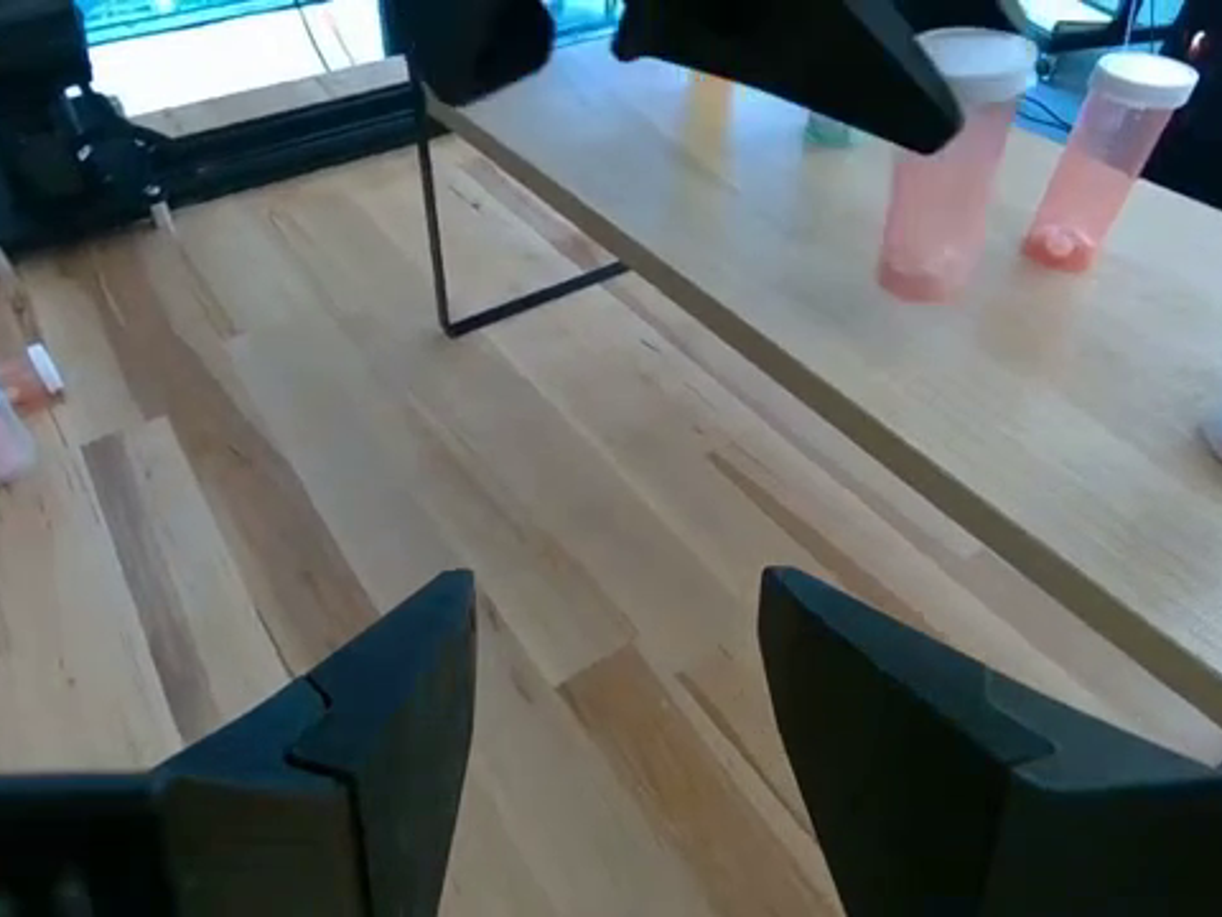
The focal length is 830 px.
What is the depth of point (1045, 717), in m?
0.067
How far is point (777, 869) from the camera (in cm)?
28.0
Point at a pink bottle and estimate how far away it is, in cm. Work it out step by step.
Location: (1139, 90)
Endpoints: (1067, 141), (1135, 175)
Span in the image = sqrt((1135 - 1067)^2 + (175 - 141)^2) = 76 px
Actual span ≈ 2.3 cm
Distance = focal length * actual span / span in the image = 830 * 2.3 / 76 = 25.1 cm
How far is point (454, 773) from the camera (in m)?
0.089
